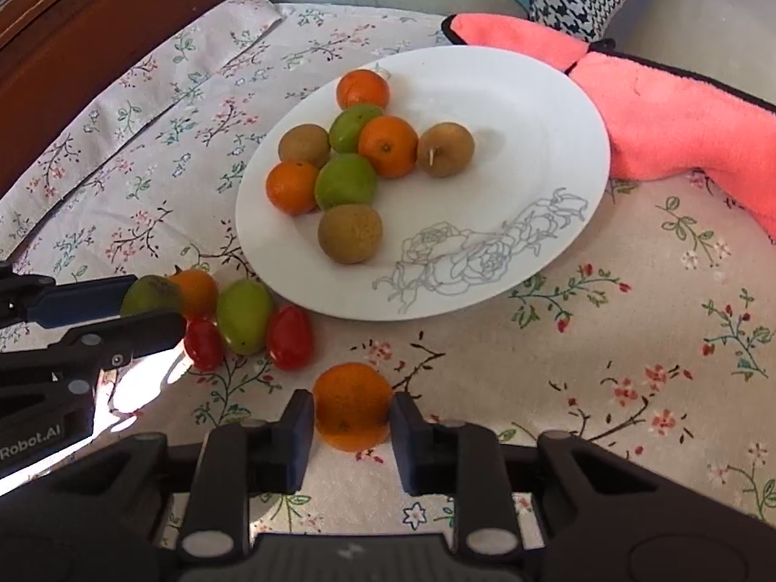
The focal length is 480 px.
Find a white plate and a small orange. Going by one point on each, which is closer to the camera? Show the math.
White plate: pixel (461, 240), depth ≈ 21.7 cm
Small orange: pixel (292, 181), depth ≈ 24.6 cm
Depths: 21.7 < 24.6
Closer to the camera: white plate
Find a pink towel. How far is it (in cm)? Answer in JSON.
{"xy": [670, 120], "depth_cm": 18.6}
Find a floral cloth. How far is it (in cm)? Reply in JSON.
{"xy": [673, 339], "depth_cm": 17.0}
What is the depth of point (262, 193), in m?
0.27
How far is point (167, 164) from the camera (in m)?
0.34
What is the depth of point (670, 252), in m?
0.19
